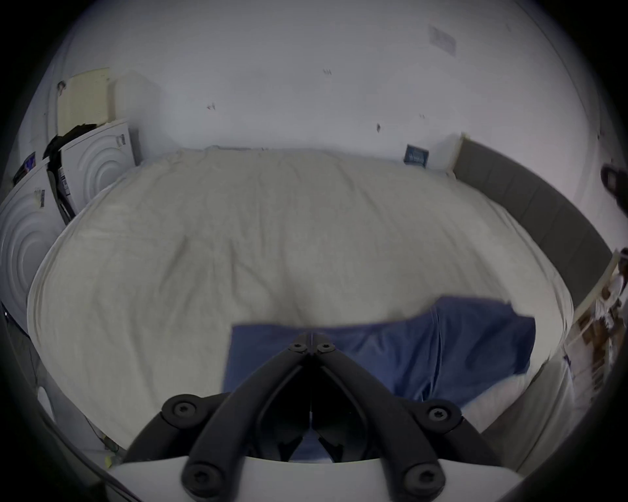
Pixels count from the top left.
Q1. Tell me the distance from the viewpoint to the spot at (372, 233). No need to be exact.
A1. 34 centimeters

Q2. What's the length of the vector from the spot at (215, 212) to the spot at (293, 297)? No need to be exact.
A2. 25 centimeters

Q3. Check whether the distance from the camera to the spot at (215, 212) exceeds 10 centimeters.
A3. yep

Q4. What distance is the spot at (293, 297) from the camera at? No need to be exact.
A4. 23 centimeters

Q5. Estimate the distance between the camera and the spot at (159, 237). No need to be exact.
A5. 28 centimeters

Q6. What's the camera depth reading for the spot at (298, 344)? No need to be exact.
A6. 9 centimeters

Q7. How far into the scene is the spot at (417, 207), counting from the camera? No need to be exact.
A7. 46 centimeters

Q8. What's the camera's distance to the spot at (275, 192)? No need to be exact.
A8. 43 centimeters

